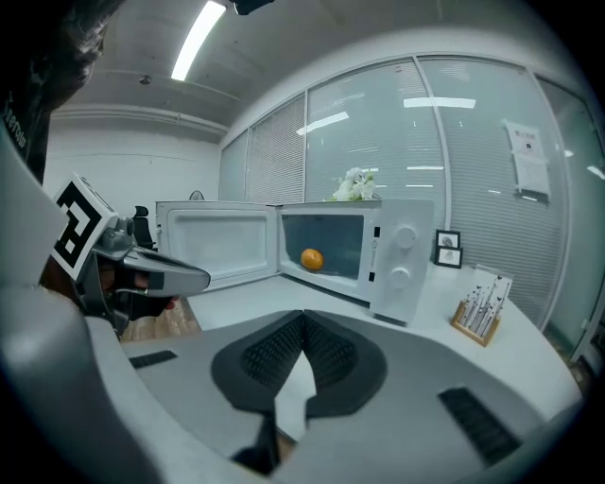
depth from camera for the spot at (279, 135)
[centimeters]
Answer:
139.2 cm, roughly.
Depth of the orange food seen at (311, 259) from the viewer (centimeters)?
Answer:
I'd say 42.1 cm.
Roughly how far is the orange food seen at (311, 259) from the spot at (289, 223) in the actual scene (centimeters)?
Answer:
It comes to 16.9 cm.
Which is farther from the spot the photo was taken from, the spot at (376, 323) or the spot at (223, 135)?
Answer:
The spot at (223, 135) is further.
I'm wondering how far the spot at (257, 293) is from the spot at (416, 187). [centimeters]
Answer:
~101.8 cm
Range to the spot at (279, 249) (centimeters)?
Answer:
It's about 49.6 cm away.
